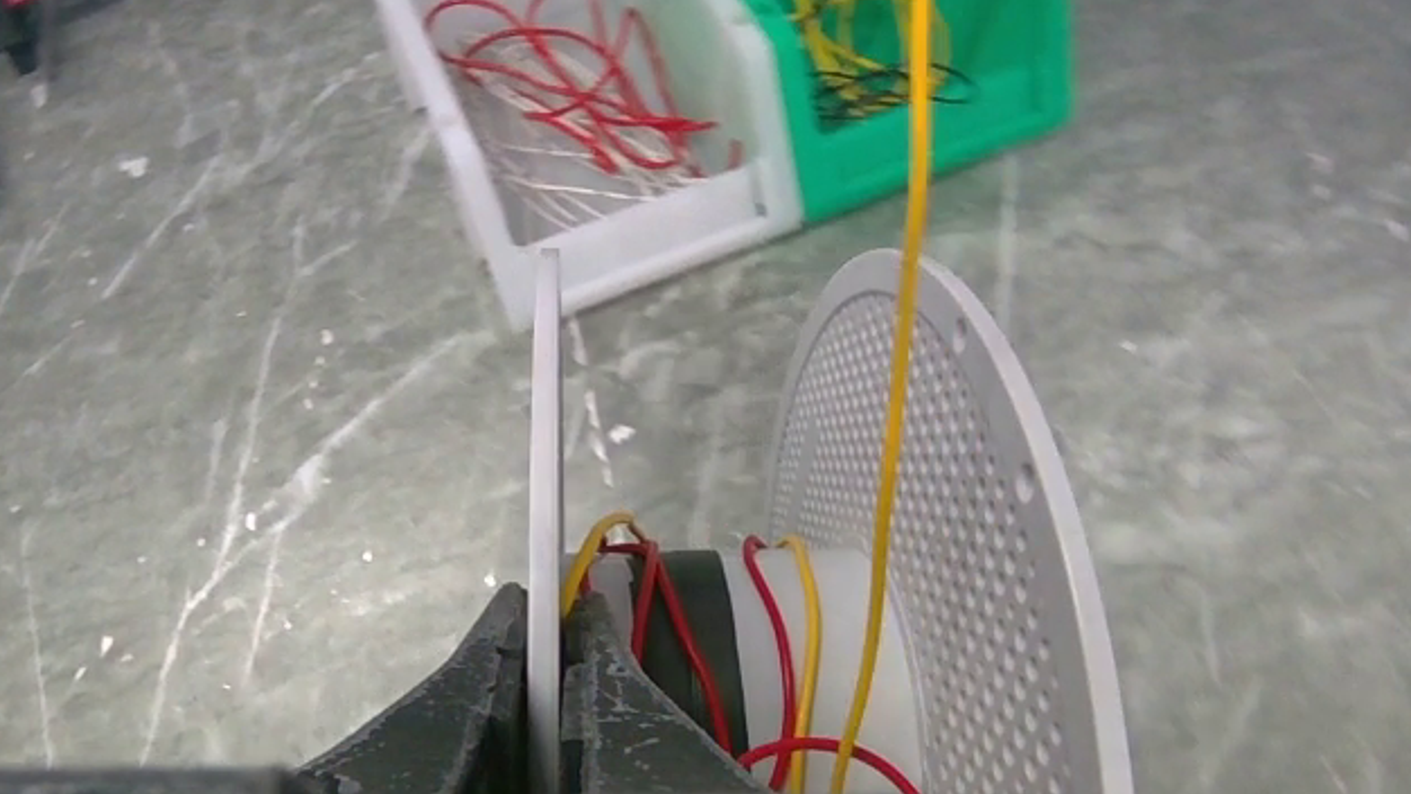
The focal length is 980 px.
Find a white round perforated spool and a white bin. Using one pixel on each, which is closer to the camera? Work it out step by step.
White round perforated spool: pixel (990, 560), depth ≈ 14.0 cm
White bin: pixel (731, 210), depth ≈ 36.9 cm
Comparison: 14.0 < 36.9
Closer: white round perforated spool
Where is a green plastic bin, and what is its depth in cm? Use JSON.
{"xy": [1017, 62], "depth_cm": 39.0}
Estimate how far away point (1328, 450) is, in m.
0.360
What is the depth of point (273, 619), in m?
0.355
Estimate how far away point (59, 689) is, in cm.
35.0
